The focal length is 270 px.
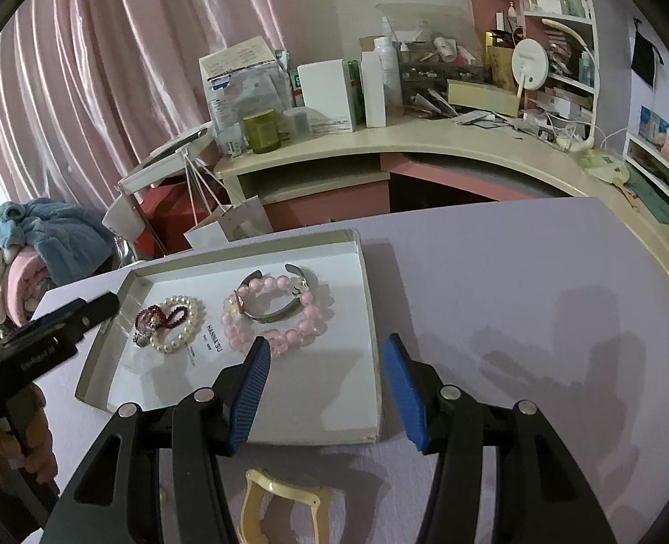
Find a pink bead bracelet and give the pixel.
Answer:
[280,334]

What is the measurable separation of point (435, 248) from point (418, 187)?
1.394 ft

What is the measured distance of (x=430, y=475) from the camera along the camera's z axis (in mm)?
126

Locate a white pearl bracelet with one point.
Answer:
(182, 334)

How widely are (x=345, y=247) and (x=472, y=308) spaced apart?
0.134 m

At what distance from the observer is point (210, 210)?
591mm

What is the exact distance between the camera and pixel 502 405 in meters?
0.146

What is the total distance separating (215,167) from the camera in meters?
0.569

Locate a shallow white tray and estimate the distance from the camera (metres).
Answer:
[354,401], 0.172 metres

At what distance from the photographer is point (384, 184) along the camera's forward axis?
63.3cm

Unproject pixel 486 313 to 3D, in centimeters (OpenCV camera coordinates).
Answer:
(12.7, 3.4, 20.1)

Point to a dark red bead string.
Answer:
(160, 317)

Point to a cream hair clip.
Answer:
(280, 511)

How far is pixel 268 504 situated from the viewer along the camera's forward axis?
0.409 ft

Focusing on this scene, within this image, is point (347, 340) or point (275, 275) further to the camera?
point (275, 275)

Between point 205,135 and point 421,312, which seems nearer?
point 421,312

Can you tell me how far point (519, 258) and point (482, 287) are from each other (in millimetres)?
66

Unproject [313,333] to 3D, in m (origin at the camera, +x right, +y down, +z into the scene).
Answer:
(-0.017, 0.050, 0.216)

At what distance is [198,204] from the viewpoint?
22.34 inches

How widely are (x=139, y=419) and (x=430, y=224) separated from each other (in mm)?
301

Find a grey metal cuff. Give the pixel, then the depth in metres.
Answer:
[280,312], 0.229 metres

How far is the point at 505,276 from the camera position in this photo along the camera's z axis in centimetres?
22.1

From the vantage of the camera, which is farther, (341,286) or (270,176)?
(270,176)
